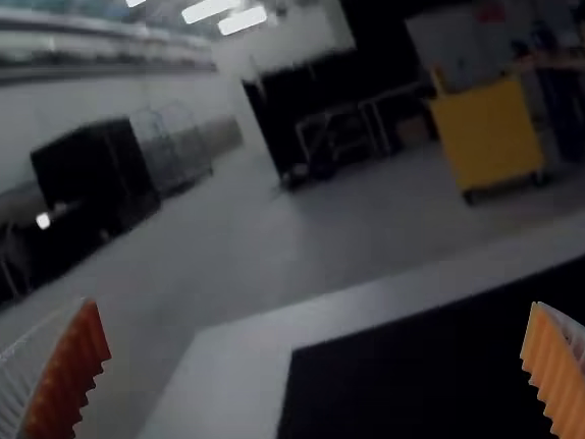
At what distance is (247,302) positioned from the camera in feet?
12.339

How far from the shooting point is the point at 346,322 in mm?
1036

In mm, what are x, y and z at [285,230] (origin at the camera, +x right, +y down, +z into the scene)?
(-62, 105, 5321)

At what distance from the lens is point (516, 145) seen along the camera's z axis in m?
3.767

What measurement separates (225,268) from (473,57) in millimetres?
4262

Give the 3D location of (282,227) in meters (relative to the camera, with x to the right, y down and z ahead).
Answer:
(-0.094, 0.079, 5.485)

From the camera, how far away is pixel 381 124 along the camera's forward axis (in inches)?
285.61

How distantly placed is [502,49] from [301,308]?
6.400m

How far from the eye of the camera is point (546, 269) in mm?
881

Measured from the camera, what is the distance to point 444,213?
4.129 metres

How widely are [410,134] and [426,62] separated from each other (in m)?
0.997

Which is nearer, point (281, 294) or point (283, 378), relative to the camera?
point (283, 378)

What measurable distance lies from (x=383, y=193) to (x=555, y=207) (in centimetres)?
223.8

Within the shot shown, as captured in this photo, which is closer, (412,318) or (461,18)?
(412,318)

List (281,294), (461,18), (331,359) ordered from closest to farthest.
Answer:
(331,359) < (281,294) < (461,18)

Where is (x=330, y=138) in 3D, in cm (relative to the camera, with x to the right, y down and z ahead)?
(50.3, -108.2, 742.2)

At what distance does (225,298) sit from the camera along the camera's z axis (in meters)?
3.976

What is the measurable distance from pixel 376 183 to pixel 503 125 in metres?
2.302

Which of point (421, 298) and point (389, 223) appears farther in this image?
point (389, 223)

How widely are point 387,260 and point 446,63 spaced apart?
4.140 metres

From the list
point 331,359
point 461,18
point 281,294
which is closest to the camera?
point 331,359

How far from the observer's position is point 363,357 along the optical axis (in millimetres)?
841

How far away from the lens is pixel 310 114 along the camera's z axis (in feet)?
24.470
